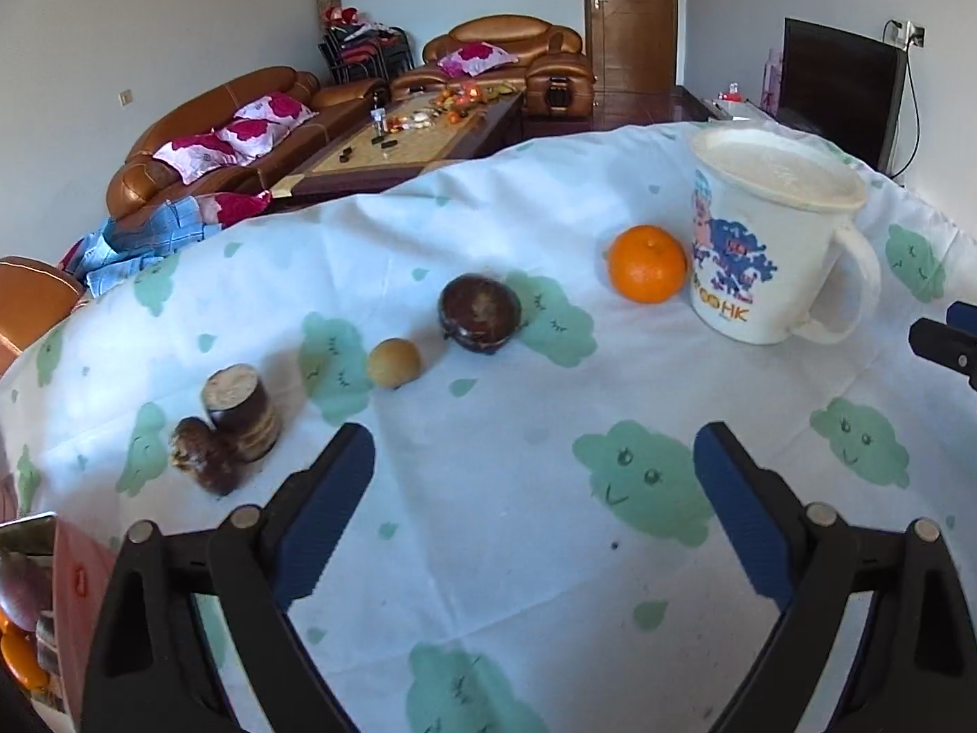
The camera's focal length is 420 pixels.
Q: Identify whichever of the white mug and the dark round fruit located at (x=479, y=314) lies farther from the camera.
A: The dark round fruit.
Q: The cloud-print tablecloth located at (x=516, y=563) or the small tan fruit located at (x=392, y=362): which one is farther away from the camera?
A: The small tan fruit.
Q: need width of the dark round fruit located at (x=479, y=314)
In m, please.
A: Roughly 0.043 m.
